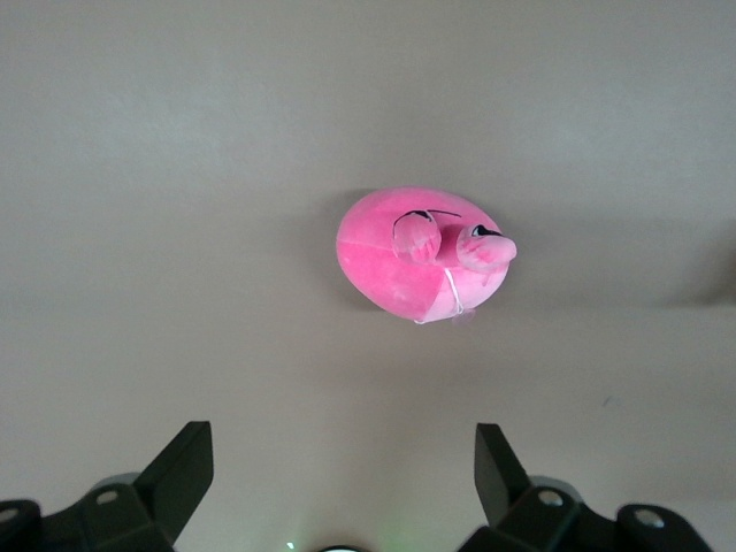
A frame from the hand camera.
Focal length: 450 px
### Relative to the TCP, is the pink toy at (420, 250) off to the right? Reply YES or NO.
YES

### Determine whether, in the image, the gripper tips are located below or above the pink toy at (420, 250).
In the image, the gripper tips are below the pink toy at (420, 250).

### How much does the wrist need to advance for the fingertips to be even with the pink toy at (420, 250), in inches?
Estimated 9.0 inches.

